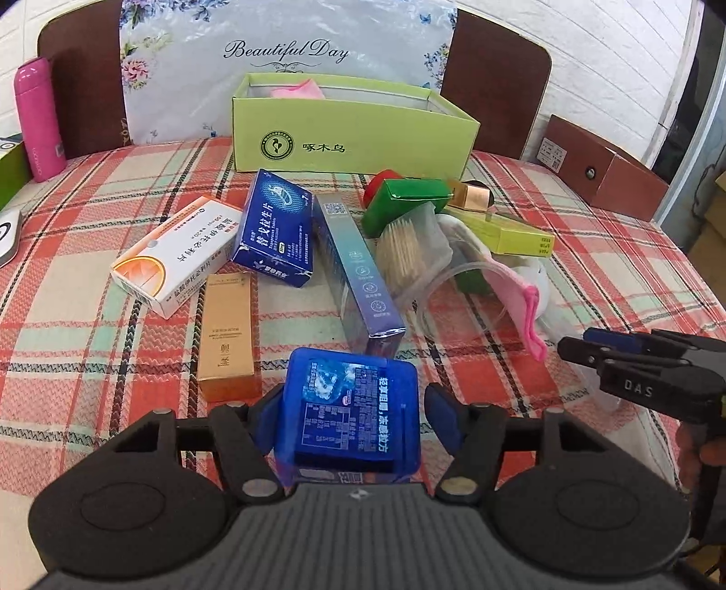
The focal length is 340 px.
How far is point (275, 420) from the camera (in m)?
0.114
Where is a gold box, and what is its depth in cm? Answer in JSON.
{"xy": [227, 335], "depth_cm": 17.8}
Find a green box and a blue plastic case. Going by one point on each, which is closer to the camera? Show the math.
Green box: at (404, 200), depth ≈ 24.6 cm
Blue plastic case: at (351, 413), depth ≈ 12.0 cm
Comparison: 12.0 < 24.6
Closer to the camera: blue plastic case
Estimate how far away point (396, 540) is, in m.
0.047
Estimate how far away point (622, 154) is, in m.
0.578
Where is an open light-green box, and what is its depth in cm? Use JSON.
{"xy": [354, 127], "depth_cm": 32.4}
